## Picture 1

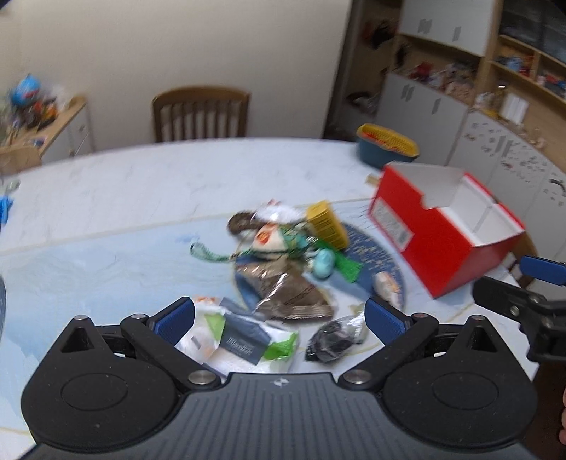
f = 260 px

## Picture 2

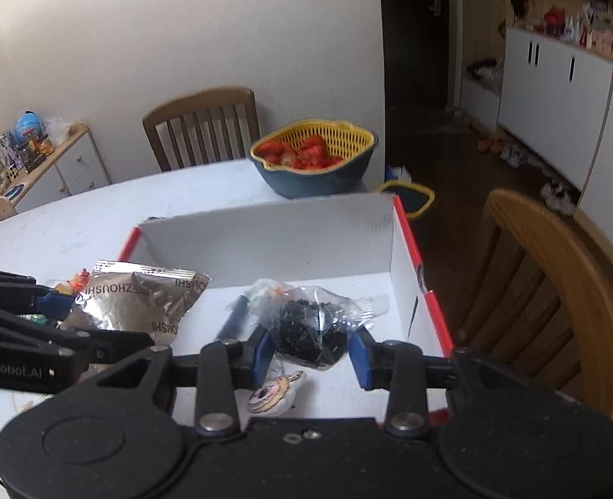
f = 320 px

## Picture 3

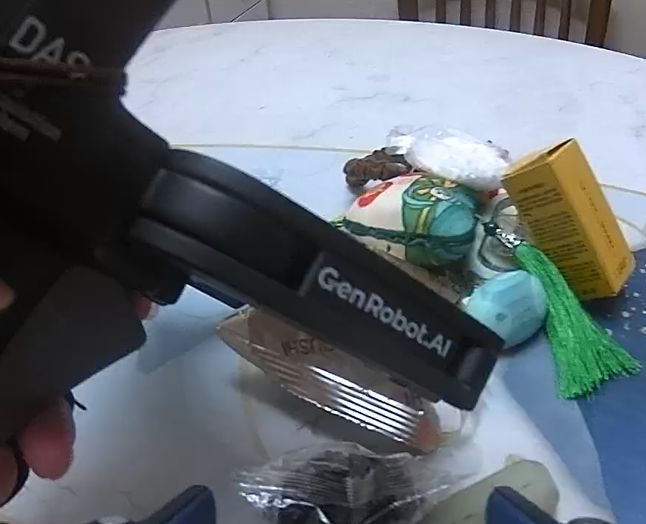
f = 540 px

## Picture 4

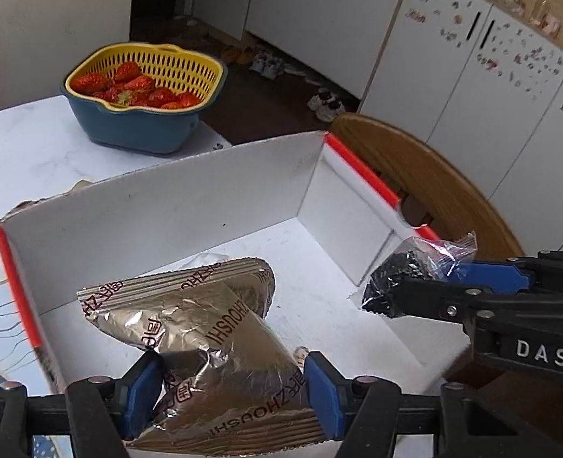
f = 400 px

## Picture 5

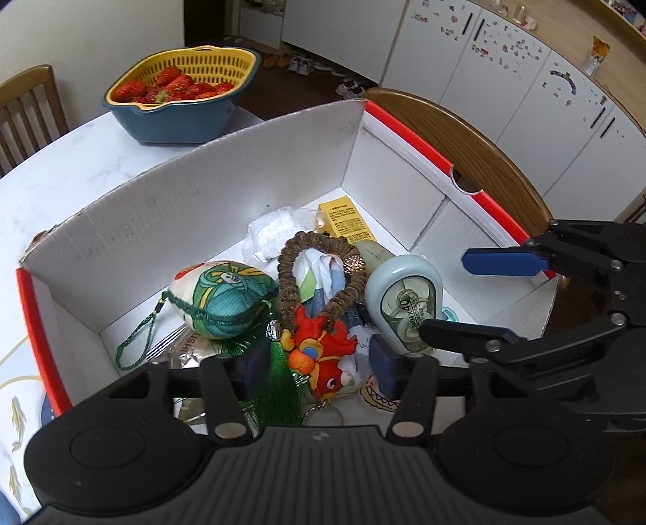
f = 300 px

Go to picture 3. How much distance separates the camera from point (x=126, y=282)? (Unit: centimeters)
12.1
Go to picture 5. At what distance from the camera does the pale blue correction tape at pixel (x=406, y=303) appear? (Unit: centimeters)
18.9
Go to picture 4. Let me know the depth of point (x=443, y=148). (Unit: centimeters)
182.6
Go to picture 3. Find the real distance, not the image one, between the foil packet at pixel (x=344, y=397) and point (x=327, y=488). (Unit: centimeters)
5.0
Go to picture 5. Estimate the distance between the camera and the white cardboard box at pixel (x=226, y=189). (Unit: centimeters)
20.5
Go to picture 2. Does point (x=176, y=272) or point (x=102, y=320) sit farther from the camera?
point (x=176, y=272)
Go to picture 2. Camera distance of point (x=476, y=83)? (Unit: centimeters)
225.4
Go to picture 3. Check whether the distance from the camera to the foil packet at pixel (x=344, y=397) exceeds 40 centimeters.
Nope.
